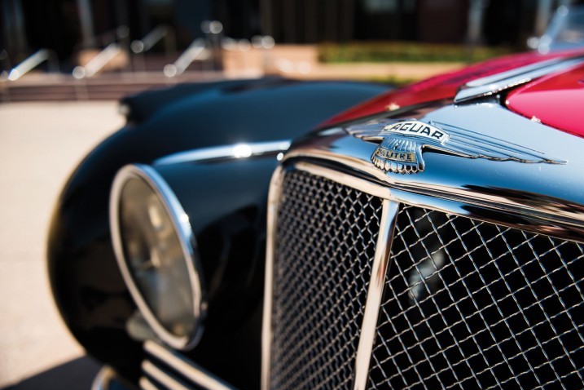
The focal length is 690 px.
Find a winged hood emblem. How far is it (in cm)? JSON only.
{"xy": [436, 139], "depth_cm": 52.3}
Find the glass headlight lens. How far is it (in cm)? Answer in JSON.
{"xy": [155, 254], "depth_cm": 69.8}
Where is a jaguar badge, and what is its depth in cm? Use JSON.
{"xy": [404, 145], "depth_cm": 52.5}
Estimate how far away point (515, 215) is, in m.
0.483
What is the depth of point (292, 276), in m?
0.651
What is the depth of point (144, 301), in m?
0.703
